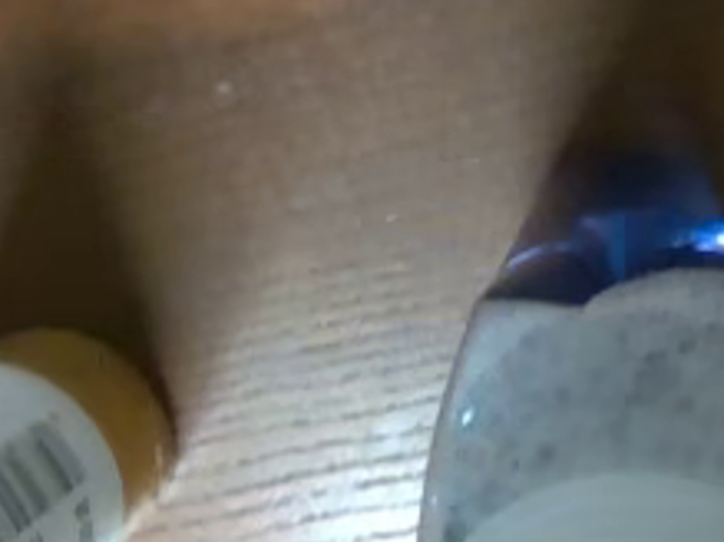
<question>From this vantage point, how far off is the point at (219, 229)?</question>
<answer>It's 22.0 cm away.</answer>
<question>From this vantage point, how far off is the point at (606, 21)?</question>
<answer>It's 19.4 cm away.</answer>
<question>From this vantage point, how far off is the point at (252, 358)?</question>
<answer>It's 22.5 cm away.</answer>
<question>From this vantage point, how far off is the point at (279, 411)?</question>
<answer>It's 22.6 cm away.</answer>
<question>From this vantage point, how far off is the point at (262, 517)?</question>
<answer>It's 23.2 cm away.</answer>
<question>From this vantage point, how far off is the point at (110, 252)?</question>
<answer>It's 22.7 cm away.</answer>
